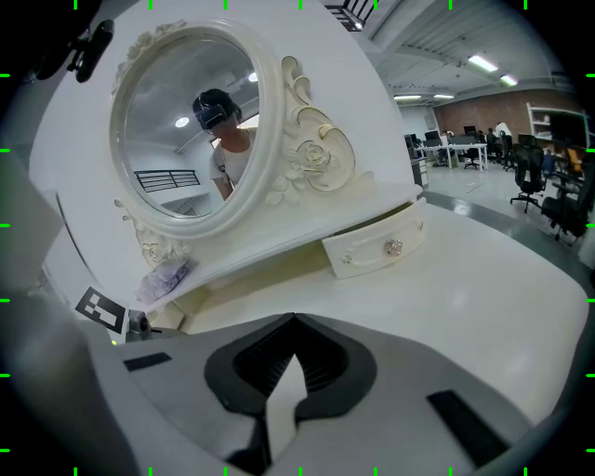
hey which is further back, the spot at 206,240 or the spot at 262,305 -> The spot at 206,240 is the more distant one.
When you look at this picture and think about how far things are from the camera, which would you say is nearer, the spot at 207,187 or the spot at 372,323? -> Going with the spot at 372,323.
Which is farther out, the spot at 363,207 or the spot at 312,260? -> The spot at 312,260 is farther.
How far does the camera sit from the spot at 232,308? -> It's about 271 mm away.
